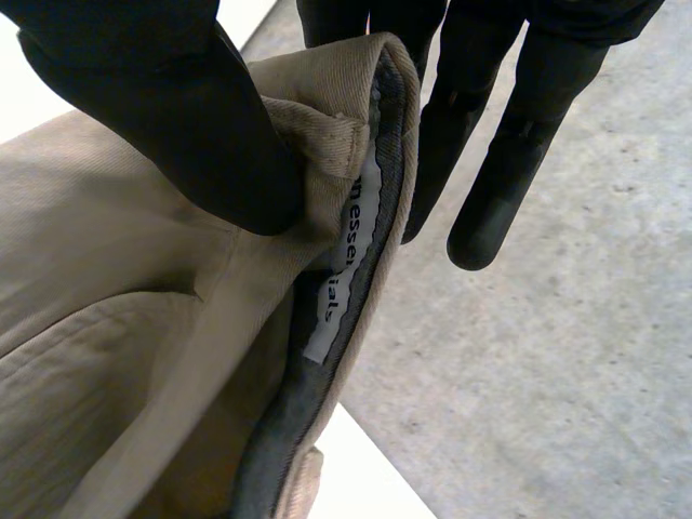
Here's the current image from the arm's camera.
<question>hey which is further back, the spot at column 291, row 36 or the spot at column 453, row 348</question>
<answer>the spot at column 291, row 36</answer>
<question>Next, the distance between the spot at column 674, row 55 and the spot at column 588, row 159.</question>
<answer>approx. 18.3 cm</answer>
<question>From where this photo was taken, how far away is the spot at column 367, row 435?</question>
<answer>approx. 74.5 cm</answer>
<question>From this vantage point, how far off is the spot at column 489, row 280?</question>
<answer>approx. 69.0 cm</answer>
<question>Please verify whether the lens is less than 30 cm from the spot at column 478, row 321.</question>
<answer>no</answer>
